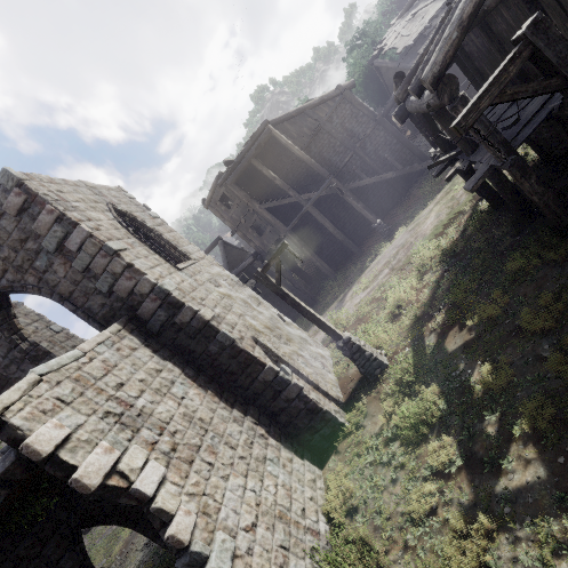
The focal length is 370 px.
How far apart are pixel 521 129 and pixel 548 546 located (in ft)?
27.7

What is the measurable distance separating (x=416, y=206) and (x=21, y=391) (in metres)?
21.4

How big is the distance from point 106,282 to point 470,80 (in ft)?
47.7

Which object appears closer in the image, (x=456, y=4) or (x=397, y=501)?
(x=397, y=501)

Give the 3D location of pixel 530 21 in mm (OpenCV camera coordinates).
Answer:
(2942, -3119, 4308)

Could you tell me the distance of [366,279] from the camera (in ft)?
63.5

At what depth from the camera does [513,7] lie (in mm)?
7807

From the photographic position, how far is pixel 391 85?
92.8 feet

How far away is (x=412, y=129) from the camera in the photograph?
103 ft

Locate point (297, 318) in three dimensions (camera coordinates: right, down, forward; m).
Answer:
(1.10, 2.60, 27.42)

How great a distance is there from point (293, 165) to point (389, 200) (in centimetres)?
738

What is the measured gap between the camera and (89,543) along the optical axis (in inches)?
948

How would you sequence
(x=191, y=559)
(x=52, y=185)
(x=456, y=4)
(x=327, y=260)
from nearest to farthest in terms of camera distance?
(x=191, y=559), (x=456, y=4), (x=52, y=185), (x=327, y=260)

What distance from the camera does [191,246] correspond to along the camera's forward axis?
15419 mm

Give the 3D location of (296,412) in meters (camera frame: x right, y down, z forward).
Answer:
(0.39, 3.77, 10.62)

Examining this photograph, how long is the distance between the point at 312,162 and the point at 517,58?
2057 centimetres

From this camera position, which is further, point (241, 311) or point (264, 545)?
point (241, 311)

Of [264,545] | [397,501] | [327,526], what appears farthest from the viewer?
[327,526]

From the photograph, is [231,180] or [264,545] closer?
[264,545]

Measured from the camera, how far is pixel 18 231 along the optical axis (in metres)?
10.00

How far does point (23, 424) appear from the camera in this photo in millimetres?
5741

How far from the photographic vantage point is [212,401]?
948 cm

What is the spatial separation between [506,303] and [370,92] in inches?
1132
